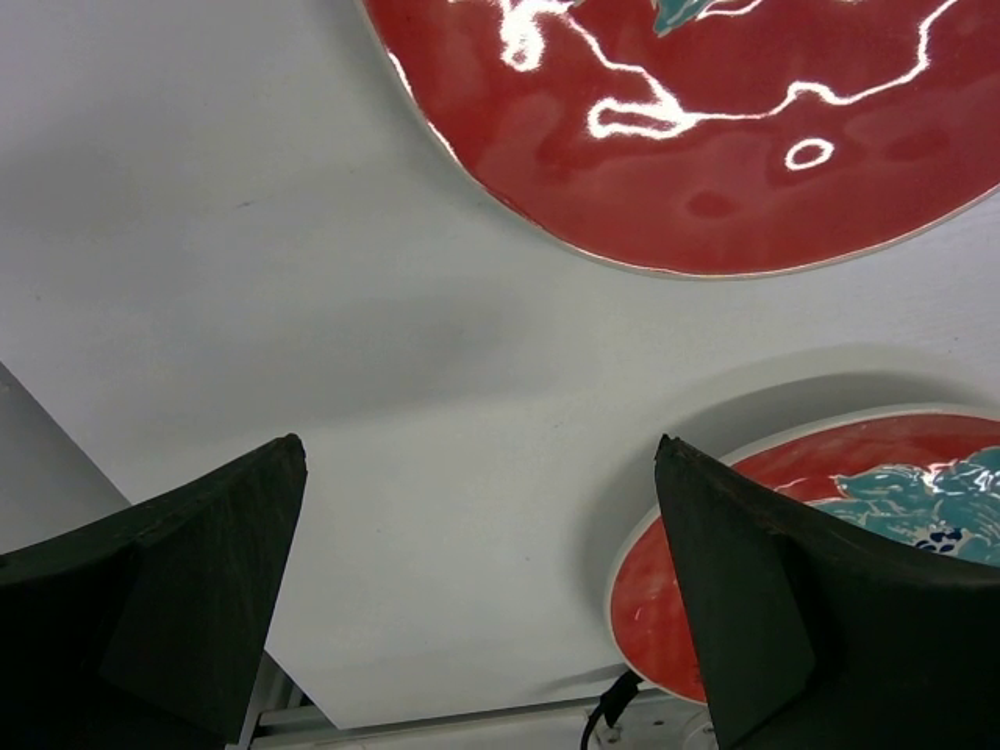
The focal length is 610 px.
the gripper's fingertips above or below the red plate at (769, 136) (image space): below
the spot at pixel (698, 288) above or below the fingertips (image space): above
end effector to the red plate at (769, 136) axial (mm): 82
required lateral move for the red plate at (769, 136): right
